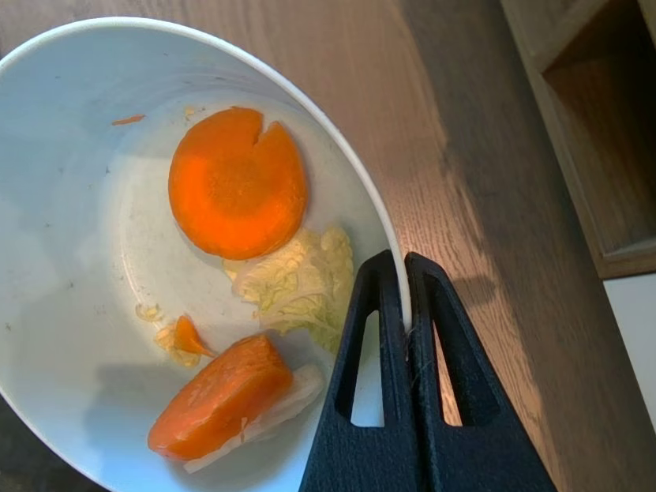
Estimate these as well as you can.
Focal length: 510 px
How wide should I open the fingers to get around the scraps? 40 mm
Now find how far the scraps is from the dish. 62 mm
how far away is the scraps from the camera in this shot 138 mm
